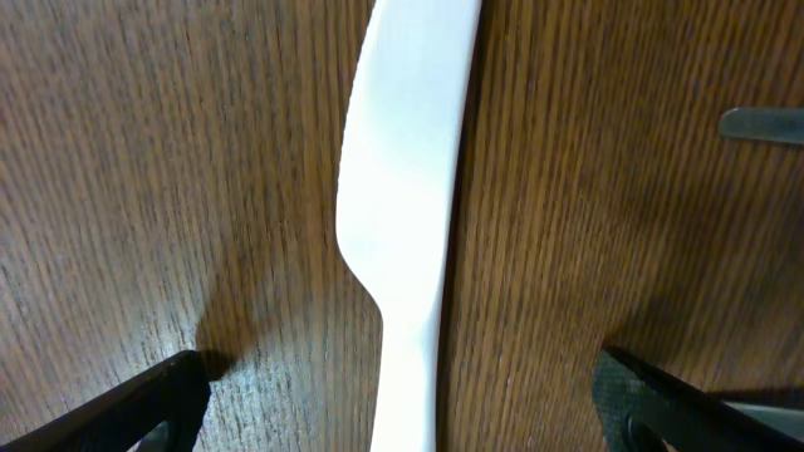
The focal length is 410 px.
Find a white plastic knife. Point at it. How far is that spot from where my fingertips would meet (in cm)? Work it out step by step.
Where the fingertips would meet: pixel (398, 371), depth: about 9.5 cm
White plastic knife: pixel (411, 77), depth: about 7.2 cm
Ahead = object depth - fingertip depth = 7.2 - 9.5 = -2.3 cm
Right of the fingertips: about 0.2 cm
Down from the fingertips: about -6.0 cm
Distance = sqrt(ahead^2 + right^2 + down^2) = sqrt((-2.3)^2 + 0.2^2 + (-6.0)^2) = 6.4 cm
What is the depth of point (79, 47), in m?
0.074
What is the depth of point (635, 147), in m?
0.078
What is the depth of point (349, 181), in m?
0.080
